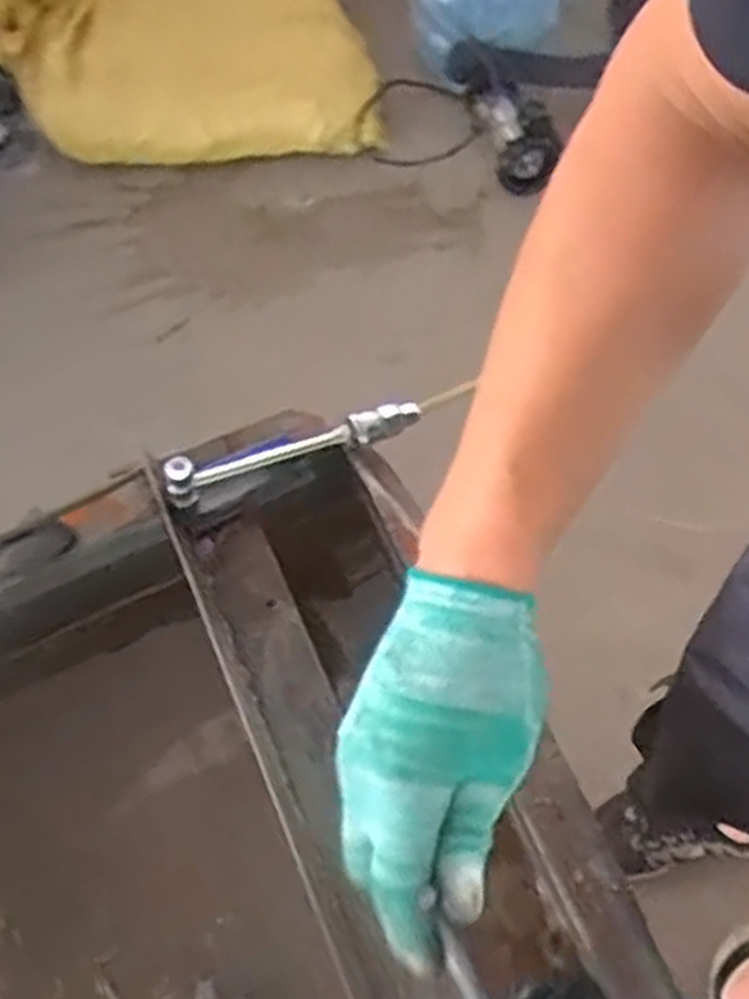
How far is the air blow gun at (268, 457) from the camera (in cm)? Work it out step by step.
Edges: (162, 492), (416, 403)
Real size: about 17.8 cm
Size in pixels = sqrt((416 - 162)^2 + (492 - 403)^2) = 269 px
Focal length: about 960 px
Depth = focal length * real size / size in pixels = 960 * 17.8 / 269 = 63.5 cm
